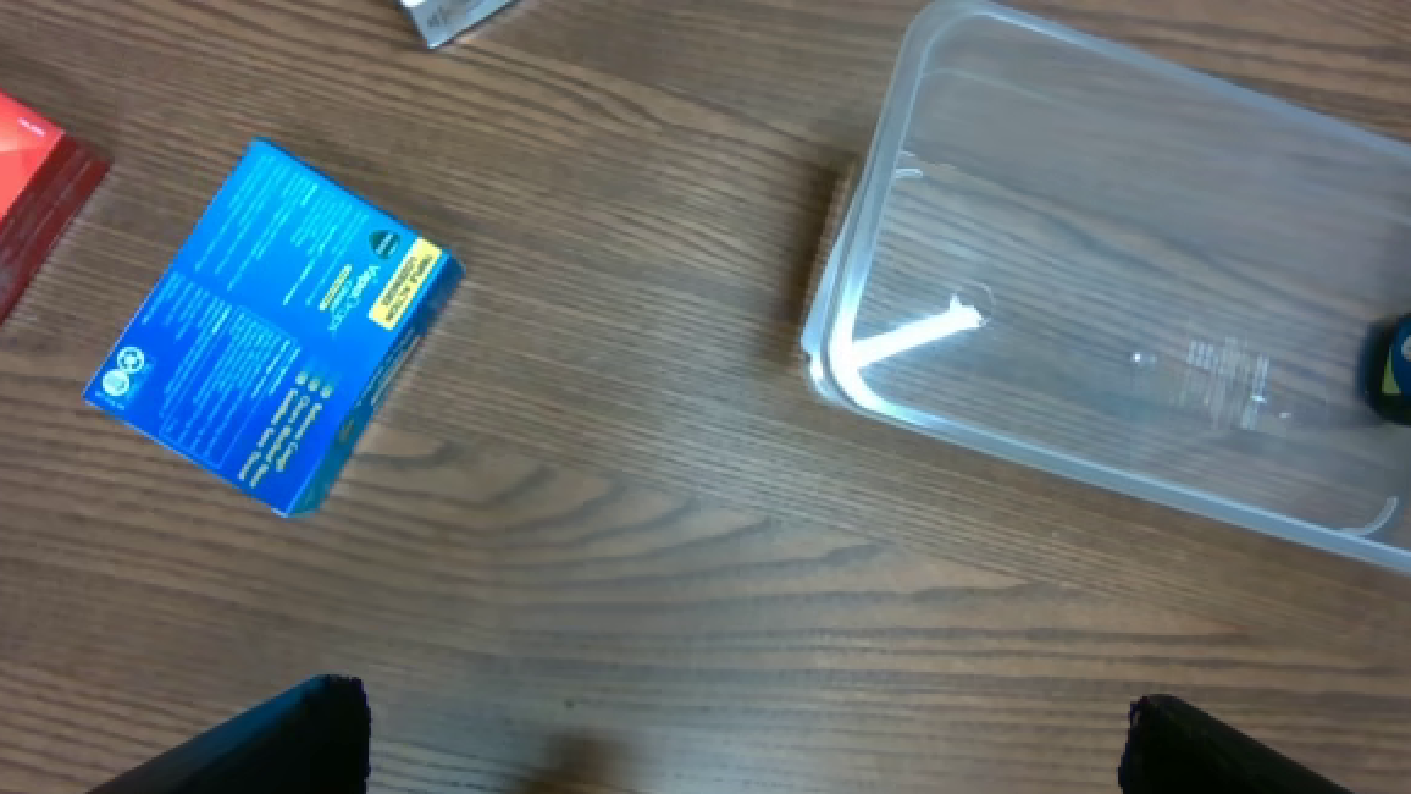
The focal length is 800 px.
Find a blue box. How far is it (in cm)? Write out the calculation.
Position in the image: (291, 306)
Endpoints: (195, 460), (357, 198)
Apparent span = √((357 − 195)² + (460 − 198)²) = 308 px
Physical span ≈ 10.9 cm
Distance = focal length × physical span ÷ apparent span = 800 × 10.9 ÷ 308 = 28.3 cm
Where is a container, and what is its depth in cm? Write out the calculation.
Position in the image: (1133, 245)
Endpoints: (1150, 499), (1275, 101)
Apparent span = √((1275 − 1150)² + (499 − 101)²) = 417 px
Physical span ≈ 19.3 cm
Distance = focal length × physical span ÷ apparent span = 800 × 19.3 ÷ 417 = 37.0 cm
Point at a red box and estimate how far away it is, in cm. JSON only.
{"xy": [32, 172], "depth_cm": 27.1}
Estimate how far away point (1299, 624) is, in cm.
36.2
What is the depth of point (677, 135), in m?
0.326
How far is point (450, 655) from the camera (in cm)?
31.4
